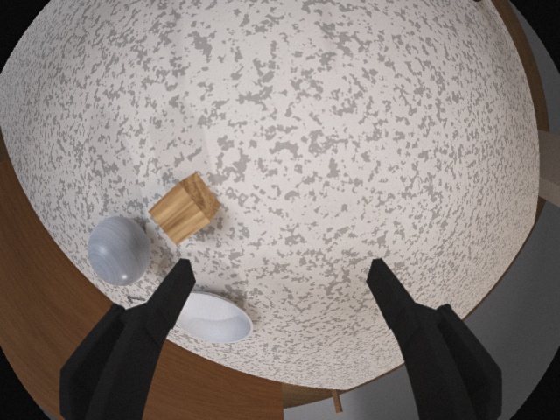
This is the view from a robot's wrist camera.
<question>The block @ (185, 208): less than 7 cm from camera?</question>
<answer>No.</answer>
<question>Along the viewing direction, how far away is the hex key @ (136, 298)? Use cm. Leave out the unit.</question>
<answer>20.3</answer>
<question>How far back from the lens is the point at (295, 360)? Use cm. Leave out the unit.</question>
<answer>28.1</answer>
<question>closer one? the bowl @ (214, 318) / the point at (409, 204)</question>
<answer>point at (409, 204)</answer>
